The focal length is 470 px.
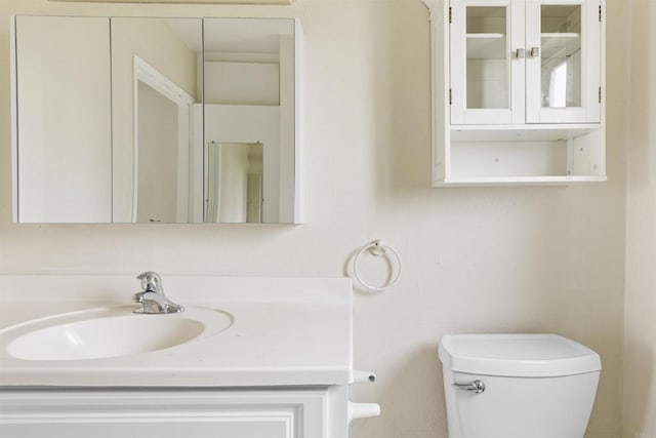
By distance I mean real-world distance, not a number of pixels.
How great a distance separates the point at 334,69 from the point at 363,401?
0.98 meters

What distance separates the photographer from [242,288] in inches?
53.6

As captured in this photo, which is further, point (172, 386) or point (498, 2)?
point (498, 2)

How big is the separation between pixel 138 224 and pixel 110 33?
536 millimetres

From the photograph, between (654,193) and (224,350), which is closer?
(224,350)

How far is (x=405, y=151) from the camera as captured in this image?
138 centimetres

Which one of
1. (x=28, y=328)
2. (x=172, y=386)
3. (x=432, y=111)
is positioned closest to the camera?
(x=172, y=386)

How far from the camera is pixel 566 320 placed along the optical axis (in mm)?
1389

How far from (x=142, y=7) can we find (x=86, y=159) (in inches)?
18.7

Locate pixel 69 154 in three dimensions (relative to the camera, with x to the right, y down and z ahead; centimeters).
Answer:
(-72, -18, 131)

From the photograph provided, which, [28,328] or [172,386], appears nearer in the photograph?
[172,386]

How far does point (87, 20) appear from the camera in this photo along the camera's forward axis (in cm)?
131

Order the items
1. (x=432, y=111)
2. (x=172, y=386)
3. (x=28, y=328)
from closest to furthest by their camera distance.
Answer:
(x=172, y=386) < (x=28, y=328) < (x=432, y=111)

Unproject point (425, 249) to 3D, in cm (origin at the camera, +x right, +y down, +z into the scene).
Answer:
(29, 9, 139)

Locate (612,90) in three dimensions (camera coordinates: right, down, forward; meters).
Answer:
(0.82, -0.37, 1.36)

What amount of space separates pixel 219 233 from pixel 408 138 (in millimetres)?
621

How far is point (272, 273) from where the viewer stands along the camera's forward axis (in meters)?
1.39

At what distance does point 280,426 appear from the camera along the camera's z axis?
2.77 feet

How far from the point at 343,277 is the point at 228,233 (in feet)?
1.20

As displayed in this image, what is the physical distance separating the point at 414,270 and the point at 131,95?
948 millimetres

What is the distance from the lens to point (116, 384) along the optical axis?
0.82 metres

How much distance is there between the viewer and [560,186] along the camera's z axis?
1.37 meters

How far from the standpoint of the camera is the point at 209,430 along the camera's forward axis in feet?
2.75
